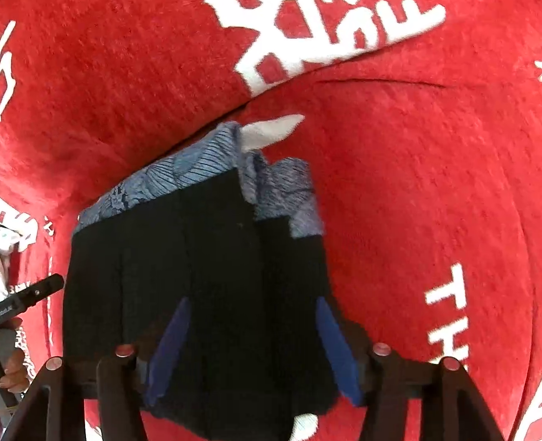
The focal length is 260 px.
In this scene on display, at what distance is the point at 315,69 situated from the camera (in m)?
0.199

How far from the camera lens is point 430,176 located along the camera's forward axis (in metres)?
0.175

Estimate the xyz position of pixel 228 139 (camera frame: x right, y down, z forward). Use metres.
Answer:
(-0.031, -0.061, 0.185)

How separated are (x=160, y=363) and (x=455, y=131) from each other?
0.872 feet

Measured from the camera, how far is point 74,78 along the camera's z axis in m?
0.161

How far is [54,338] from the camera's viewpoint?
0.333 metres

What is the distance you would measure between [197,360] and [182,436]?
150mm

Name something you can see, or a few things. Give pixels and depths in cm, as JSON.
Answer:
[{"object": "blue-grey patterned waistband", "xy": [175, 177], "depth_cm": 20.1}, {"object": "red blanket", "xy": [404, 200], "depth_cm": 17.7}, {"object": "pants", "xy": [200, 280], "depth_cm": 16.9}, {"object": "white tag", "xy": [271, 129], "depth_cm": 22.4}]

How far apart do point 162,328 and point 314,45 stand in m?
0.211

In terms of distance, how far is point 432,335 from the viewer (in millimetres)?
145

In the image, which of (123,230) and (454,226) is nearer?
(454,226)

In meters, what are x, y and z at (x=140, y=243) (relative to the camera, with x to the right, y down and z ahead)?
(-0.113, 0.019, 0.202)

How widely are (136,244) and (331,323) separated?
0.181 metres

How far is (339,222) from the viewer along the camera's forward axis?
0.190 meters

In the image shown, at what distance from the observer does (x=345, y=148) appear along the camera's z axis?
201 mm

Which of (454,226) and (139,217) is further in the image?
(139,217)

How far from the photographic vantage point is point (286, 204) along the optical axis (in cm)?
17.7

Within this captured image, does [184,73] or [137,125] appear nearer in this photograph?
[184,73]
